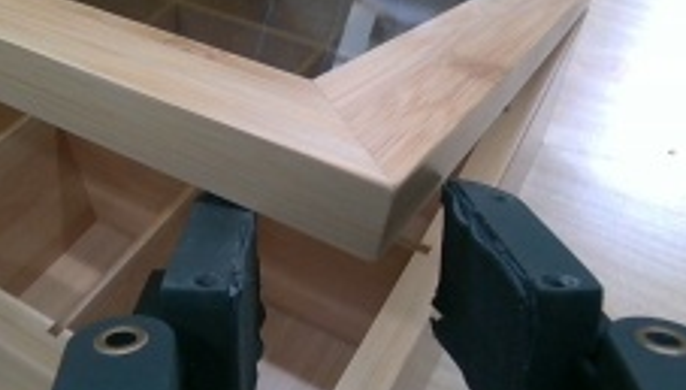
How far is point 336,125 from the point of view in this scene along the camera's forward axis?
9.4cm

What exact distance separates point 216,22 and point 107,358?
21.6cm

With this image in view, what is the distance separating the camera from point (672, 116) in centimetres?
34.2

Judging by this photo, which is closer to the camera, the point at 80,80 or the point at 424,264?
the point at 80,80

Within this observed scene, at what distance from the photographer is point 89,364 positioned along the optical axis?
62 millimetres

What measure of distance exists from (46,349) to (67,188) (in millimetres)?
103

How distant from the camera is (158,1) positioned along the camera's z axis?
0.873 ft

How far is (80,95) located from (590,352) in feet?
0.251

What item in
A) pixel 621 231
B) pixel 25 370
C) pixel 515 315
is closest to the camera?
pixel 515 315

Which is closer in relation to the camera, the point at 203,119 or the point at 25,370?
the point at 203,119

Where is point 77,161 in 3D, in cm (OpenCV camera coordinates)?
(-10.1, -1.3, 24.2)

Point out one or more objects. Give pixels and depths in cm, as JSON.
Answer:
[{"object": "lid", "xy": [34, 25], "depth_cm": 10.6}]

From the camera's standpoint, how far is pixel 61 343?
0.157 meters

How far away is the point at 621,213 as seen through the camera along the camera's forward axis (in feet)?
0.969

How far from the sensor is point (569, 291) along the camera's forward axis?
7.1cm

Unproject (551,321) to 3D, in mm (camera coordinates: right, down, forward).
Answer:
(22, 14, 72)

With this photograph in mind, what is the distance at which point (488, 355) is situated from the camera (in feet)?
0.271

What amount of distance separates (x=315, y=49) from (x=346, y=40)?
34 mm
